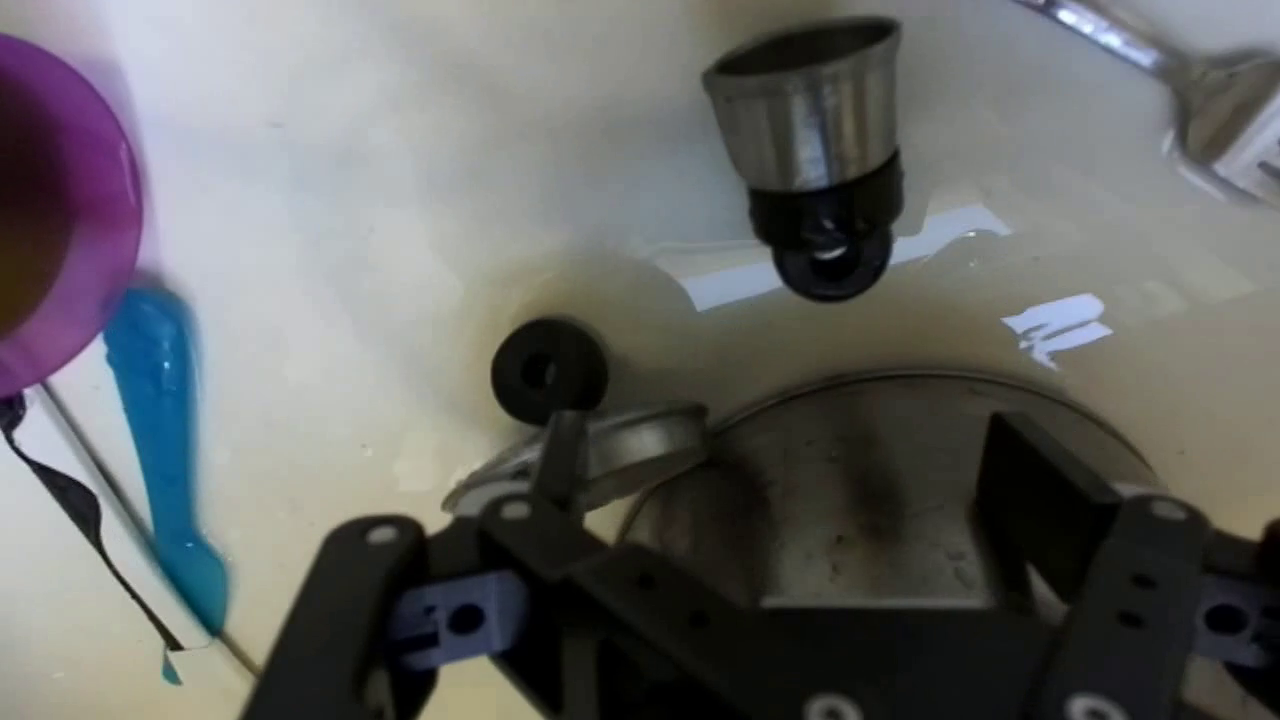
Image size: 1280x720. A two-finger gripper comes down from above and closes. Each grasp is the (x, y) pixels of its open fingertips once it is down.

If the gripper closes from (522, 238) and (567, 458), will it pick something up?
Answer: Yes

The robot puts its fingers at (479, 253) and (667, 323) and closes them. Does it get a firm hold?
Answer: No

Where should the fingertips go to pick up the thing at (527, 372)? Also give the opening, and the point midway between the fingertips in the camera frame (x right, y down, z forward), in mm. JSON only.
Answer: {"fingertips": [[463, 332], [647, 381]], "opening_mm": 54, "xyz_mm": [-25, -2, 210]}

